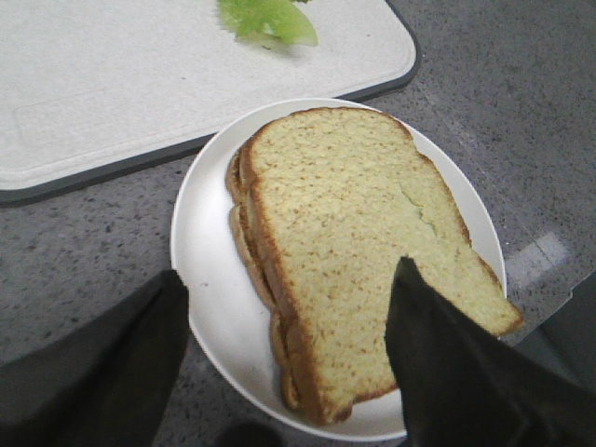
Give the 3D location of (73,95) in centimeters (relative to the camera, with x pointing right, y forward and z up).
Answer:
(-12.2, 24.9, 5.8)

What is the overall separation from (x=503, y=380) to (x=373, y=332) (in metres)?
0.133

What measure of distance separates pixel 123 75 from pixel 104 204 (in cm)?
8.0

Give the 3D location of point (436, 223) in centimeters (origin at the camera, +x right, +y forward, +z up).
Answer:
(7.1, 23.6, -1.1)

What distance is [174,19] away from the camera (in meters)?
0.295

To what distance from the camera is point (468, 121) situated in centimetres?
33.7

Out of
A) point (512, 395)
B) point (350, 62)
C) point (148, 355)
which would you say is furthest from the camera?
point (350, 62)

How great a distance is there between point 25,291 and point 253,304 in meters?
0.102

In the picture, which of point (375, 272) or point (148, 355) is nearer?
point (148, 355)

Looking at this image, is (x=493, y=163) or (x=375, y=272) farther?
(x=493, y=163)

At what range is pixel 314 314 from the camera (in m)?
0.200

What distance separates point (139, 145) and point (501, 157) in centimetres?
24.6

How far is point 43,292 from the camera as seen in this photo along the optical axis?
0.676 ft

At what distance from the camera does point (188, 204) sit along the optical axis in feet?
0.754

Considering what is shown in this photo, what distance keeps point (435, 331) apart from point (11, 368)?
0.074 meters

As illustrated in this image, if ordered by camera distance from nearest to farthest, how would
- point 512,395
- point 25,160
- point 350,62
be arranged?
point 512,395 → point 25,160 → point 350,62

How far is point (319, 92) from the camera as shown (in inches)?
11.78

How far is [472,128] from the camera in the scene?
1.097 ft

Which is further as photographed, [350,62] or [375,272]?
[350,62]

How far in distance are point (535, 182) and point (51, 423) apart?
338 mm

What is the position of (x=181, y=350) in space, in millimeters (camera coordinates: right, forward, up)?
(-28, 108, -35)

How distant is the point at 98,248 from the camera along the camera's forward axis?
8.72 inches

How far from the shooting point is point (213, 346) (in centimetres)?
20.2
